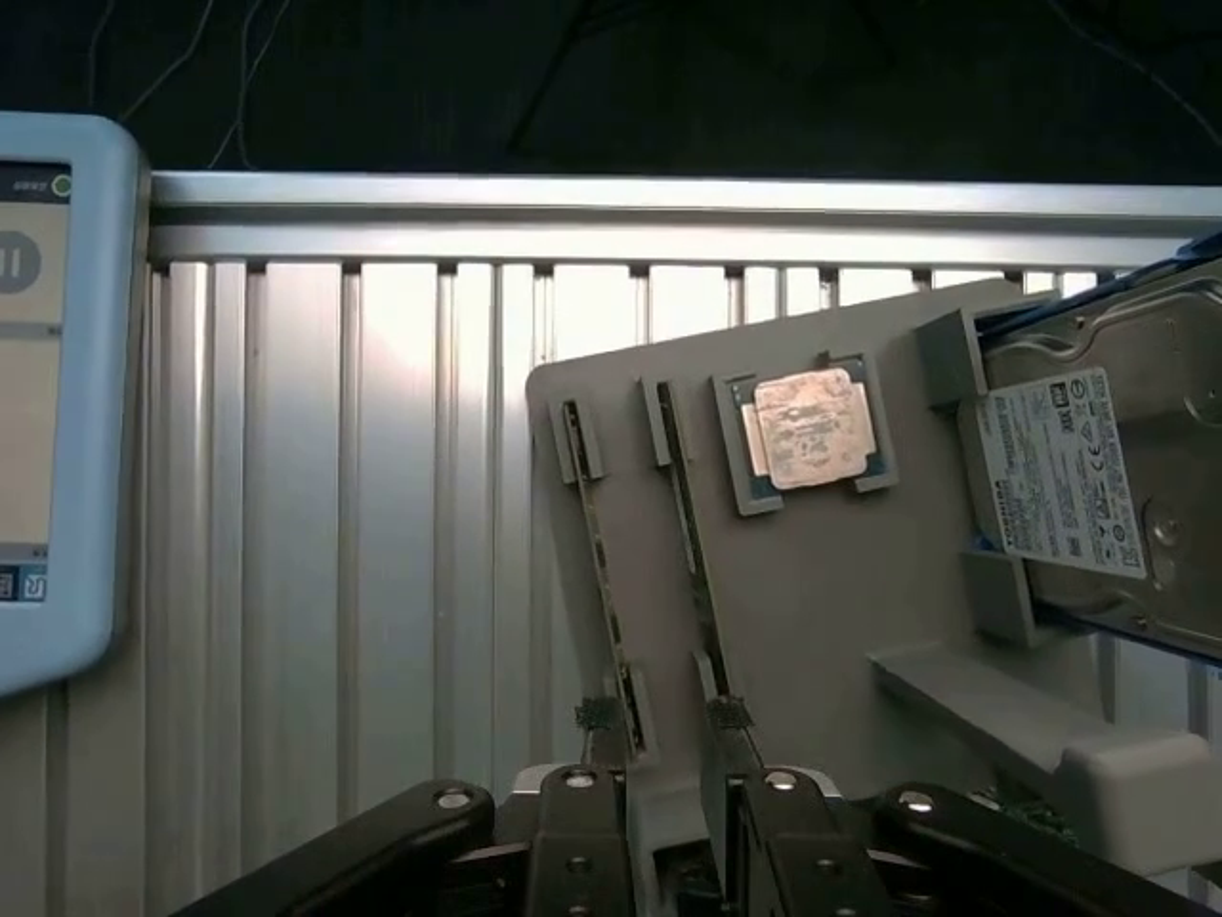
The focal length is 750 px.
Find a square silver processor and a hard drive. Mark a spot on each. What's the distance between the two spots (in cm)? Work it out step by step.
Square silver processor: pixel (810, 426), depth ≈ 29.2 cm
Hard drive: pixel (1110, 478), depth ≈ 21.7 cm
Difference in the image plane ≈ 7.0 cm
Depth difference = 29.2 − 21.7 = 7.5 cm
Distance = √(difference in the image plane² + depth difference²) = √(7.0² + 7.5²) = 10.3 cm
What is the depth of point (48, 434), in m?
0.274
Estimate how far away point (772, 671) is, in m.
0.303
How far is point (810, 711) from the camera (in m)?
0.303
